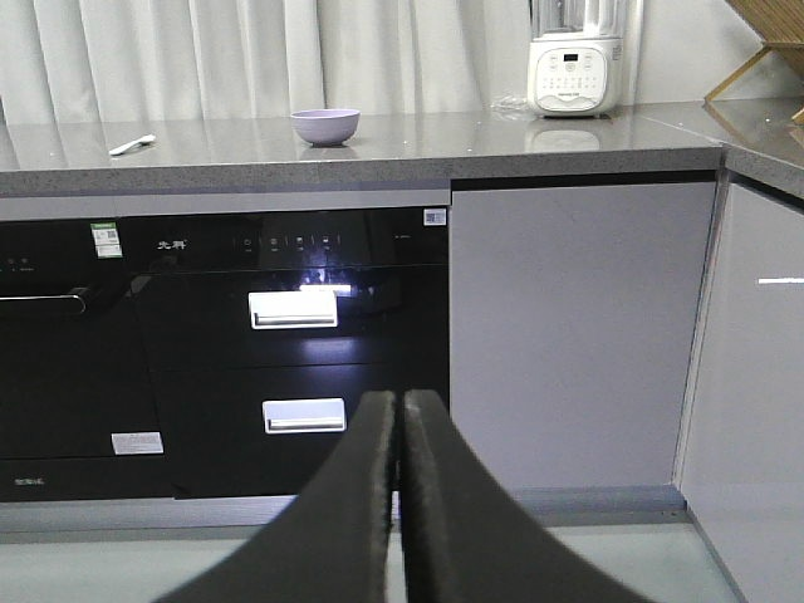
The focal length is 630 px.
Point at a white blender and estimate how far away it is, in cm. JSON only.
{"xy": [575, 44], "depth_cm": 134.3}
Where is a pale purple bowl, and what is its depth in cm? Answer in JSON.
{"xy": [319, 126], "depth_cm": 120.4}
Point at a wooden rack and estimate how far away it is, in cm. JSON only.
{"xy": [776, 19], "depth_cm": 134.9}
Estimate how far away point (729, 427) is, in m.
1.084
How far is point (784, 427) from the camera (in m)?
0.918
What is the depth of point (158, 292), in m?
1.174
